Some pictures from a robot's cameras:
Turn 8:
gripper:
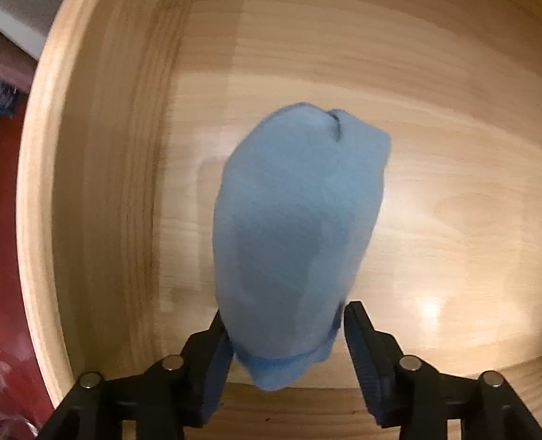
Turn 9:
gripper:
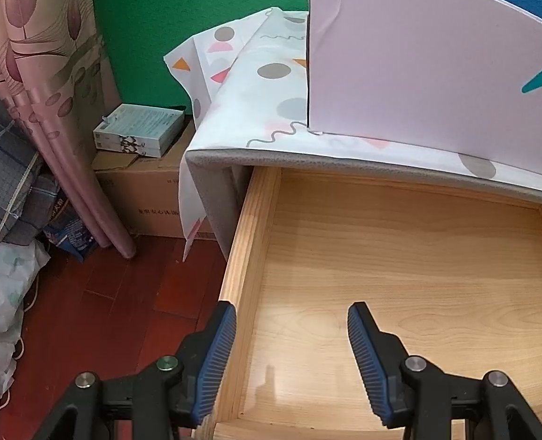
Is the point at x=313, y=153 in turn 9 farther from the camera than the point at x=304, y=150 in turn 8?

yes

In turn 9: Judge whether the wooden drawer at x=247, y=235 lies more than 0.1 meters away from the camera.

yes

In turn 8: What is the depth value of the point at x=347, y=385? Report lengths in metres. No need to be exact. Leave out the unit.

0.14

